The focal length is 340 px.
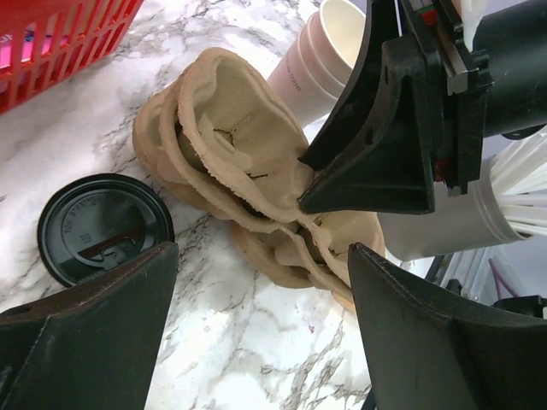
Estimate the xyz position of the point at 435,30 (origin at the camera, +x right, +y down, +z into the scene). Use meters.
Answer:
(0.065, -0.072, 0.134)

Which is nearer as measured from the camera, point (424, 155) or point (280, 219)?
point (424, 155)

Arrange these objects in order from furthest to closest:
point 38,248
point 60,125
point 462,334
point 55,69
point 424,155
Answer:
1. point 60,125
2. point 55,69
3. point 38,248
4. point 424,155
5. point 462,334

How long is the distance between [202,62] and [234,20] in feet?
0.949

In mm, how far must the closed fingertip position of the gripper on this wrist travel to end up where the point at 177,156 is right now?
67

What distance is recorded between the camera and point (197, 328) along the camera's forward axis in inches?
11.62

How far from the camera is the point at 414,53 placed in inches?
4.91

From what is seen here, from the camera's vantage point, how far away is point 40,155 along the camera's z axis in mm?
263

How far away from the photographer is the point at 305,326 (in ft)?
1.182

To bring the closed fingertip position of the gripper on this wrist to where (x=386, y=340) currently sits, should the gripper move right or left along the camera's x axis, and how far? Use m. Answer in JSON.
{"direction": "right", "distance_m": 0.040}

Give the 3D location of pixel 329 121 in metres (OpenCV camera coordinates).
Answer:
(0.034, -0.056, 0.214)

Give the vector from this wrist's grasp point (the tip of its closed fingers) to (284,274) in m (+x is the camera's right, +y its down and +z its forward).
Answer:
(0.013, 0.036, 0.131)

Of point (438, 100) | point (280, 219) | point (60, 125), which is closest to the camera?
point (438, 100)

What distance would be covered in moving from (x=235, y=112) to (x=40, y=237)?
0.518ft

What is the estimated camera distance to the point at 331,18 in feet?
0.988

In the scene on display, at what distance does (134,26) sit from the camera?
342 millimetres

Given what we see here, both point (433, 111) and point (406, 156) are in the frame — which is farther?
point (406, 156)

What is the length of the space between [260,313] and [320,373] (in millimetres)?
98

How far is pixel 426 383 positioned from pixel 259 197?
126 millimetres

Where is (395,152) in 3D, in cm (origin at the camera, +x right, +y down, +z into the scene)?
(6.1, -2.9, 17.0)

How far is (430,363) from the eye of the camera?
0.238ft

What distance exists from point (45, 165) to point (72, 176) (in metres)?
0.020

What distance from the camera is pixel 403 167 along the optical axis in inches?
6.99

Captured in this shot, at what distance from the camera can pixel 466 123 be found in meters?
0.141

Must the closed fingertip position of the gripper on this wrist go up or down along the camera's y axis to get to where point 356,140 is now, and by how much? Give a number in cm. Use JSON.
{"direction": "up", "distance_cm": 5.4}

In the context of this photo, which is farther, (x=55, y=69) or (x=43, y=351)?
(x=55, y=69)
